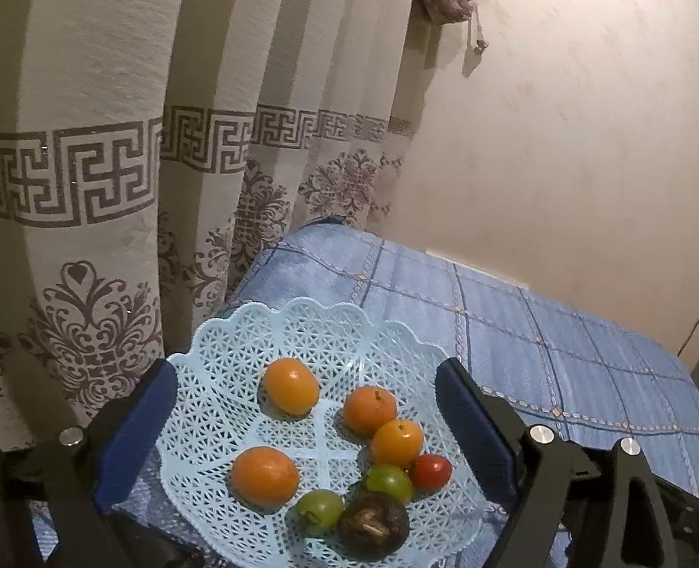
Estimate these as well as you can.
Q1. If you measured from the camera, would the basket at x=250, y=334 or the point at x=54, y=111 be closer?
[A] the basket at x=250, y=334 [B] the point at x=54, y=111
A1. [B] the point at x=54, y=111

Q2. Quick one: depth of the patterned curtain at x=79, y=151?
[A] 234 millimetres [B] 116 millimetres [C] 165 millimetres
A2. [B] 116 millimetres

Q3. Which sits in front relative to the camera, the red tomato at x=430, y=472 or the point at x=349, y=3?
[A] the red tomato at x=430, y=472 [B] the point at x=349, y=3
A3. [A] the red tomato at x=430, y=472

